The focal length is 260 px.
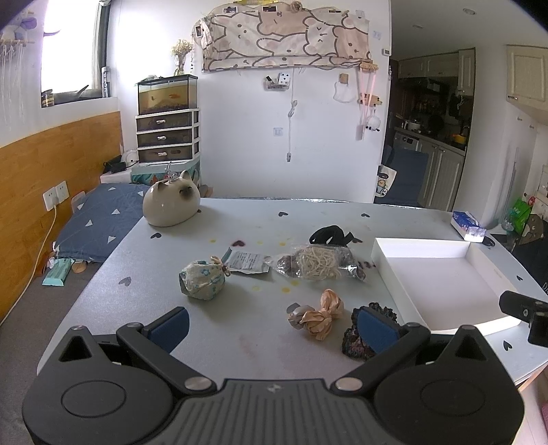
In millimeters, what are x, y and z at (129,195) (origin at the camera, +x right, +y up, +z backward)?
(-661, 248, -1024)

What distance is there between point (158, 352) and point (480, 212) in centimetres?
241.2

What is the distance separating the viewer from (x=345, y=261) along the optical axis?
0.480 metres

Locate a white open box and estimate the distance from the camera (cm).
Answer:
(442,274), 50.2 cm

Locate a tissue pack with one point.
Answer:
(468, 226)

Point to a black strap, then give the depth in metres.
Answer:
(331,236), 0.510 metres

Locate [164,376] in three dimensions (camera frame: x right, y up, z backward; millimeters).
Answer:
(-31, -37, -63)

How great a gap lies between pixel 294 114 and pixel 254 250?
44.73 inches

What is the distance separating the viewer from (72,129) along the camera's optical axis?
870 mm

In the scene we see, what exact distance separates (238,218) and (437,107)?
343.7 cm

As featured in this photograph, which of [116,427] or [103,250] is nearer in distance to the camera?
[116,427]

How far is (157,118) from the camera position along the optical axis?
1.140 m

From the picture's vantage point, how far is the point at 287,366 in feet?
1.076

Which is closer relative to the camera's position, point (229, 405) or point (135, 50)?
point (229, 405)

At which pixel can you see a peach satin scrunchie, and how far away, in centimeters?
(317, 319), 35.4 centimeters

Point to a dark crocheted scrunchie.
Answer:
(356, 342)

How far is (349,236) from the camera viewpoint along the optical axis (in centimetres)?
51.8

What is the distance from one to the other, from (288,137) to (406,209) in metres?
0.902

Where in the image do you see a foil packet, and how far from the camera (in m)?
(247, 261), 0.520 m

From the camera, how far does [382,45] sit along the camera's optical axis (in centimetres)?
106.6

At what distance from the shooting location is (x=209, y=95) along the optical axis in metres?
1.275

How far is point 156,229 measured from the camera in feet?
2.088

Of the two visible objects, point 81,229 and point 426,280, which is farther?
point 81,229
